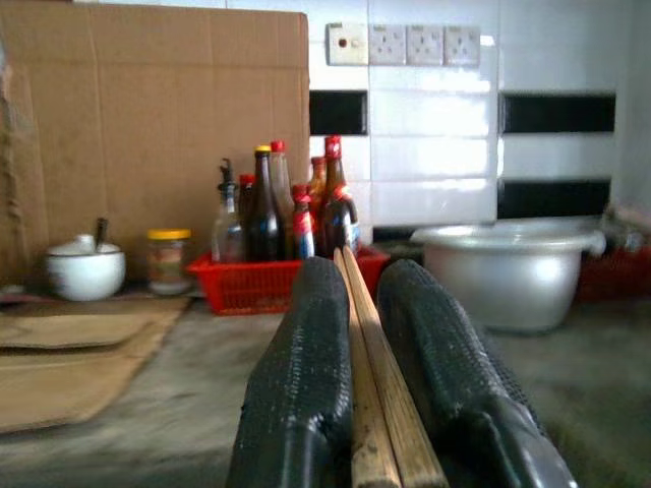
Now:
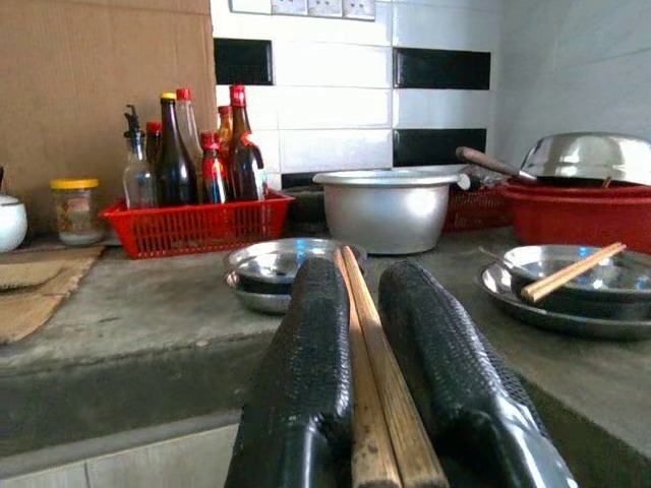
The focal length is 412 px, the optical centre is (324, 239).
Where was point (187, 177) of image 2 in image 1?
[277, 230]
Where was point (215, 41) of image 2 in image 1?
[311, 93]
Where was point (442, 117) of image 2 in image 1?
[556, 165]
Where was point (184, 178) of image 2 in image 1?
[273, 231]
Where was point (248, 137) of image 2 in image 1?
[342, 190]
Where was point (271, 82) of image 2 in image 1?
[365, 132]
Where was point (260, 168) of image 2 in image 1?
[353, 222]
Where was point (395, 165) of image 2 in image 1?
[499, 218]
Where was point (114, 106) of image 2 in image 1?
[211, 159]
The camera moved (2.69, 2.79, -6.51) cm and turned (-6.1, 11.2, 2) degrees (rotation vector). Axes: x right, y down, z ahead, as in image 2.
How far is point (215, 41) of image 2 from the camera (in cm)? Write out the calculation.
Same point in image 1: (311, 93)
Lens distortion: small
With the camera's turn undone = (311, 93) rotated by (6.1, -11.2, -2) degrees = (220, 39)
Disparity in x = 220 − 215 = 5 px, too small to triangulate
Depth by eye ≈ 85.6 cm
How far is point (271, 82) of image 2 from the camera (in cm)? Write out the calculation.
Same point in image 1: (365, 132)
Lens distortion: small
With the camera's turn undone = (365, 132) rotated by (6.1, -11.2, -2) degrees = (279, 83)
Disparity in x = 279 − 271 = 8 px, too small to triangulate
Depth by eye ≈ 90.6 cm
